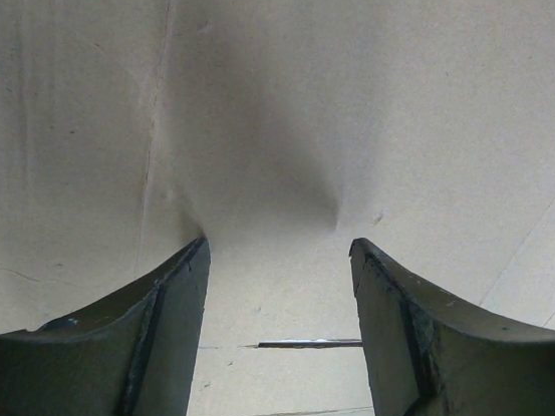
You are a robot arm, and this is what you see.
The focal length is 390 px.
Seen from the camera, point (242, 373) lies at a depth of 8.1 inches.
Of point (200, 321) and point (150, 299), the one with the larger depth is point (200, 321).
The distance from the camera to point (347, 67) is 4.9 inches.
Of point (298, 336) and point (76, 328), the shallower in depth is point (76, 328).
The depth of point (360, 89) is 5.1 inches.
